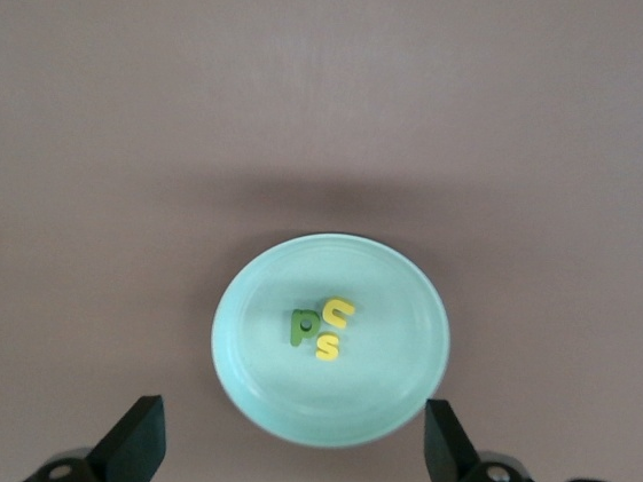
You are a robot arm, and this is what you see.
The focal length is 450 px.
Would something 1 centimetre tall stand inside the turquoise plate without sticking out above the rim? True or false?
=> true
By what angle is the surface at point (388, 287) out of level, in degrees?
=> 12°
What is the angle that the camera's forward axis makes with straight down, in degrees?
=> 14°
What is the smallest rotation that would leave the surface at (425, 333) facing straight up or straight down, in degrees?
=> 35°
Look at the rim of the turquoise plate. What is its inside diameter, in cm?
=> 19 centimetres
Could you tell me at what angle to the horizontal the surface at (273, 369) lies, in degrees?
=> 9°
